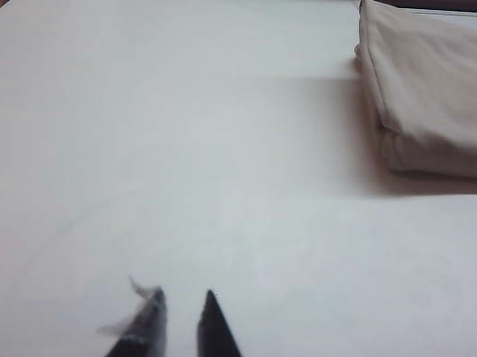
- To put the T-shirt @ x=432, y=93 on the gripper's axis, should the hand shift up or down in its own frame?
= down
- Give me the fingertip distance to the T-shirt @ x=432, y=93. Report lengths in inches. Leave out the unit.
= 12.5
